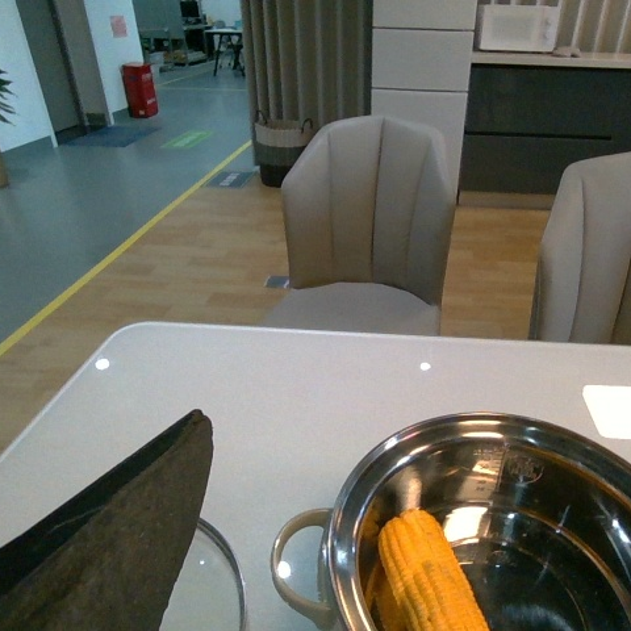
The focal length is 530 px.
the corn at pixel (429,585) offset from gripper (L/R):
right: 1.0 in
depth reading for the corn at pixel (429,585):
13.2 in
